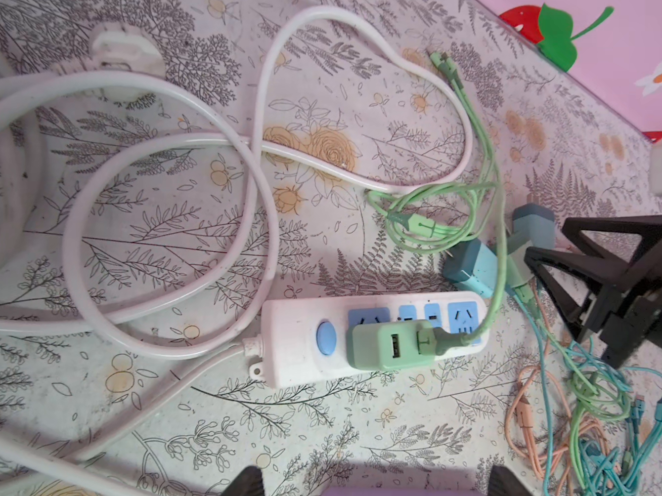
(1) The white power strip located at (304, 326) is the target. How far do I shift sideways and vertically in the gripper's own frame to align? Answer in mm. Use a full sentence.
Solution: It's 47 mm left and 23 mm down in the gripper's frame.
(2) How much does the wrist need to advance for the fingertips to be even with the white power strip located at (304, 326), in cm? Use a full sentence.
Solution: The remaining forward travel before the fingers are even with the white power strip located at (304, 326) is 11.3 cm.
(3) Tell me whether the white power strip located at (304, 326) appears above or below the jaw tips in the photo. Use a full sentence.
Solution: In the photo, the white power strip located at (304, 326) is above the jaw tips.
